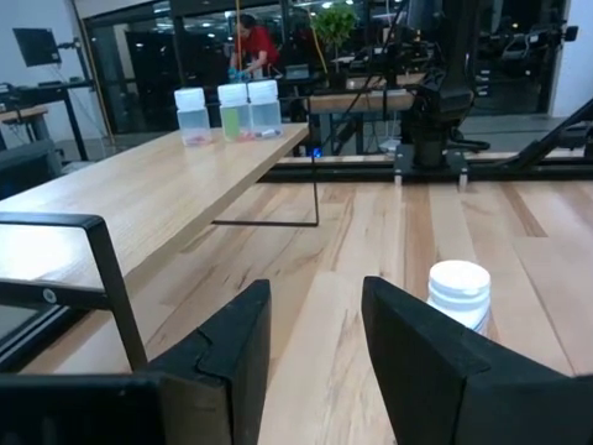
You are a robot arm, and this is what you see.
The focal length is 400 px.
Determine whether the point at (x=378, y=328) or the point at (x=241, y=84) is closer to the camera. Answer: Looks like the point at (x=378, y=328).
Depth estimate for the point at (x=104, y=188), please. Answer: 33 cm from the camera.
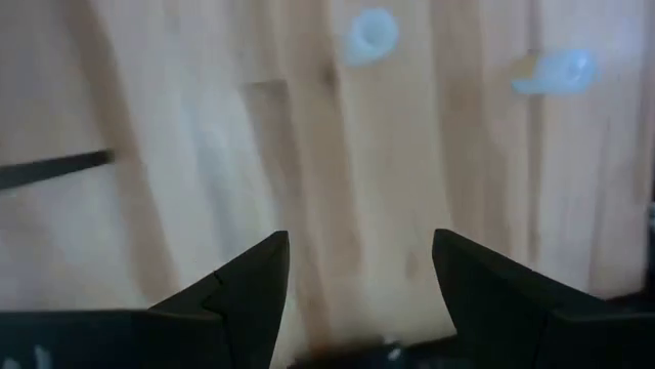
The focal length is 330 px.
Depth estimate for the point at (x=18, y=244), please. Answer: 29 cm from the camera.
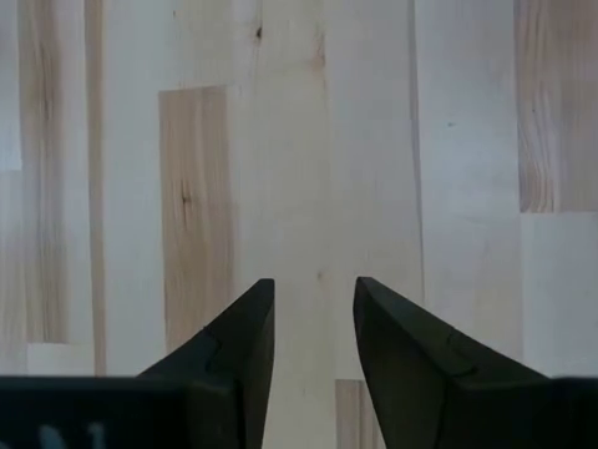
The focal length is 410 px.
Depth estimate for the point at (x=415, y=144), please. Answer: 19 cm from the camera.
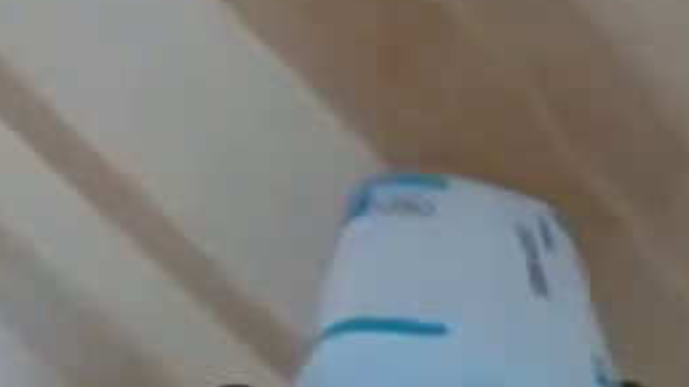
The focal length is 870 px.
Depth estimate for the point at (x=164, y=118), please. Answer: 14 cm from the camera.
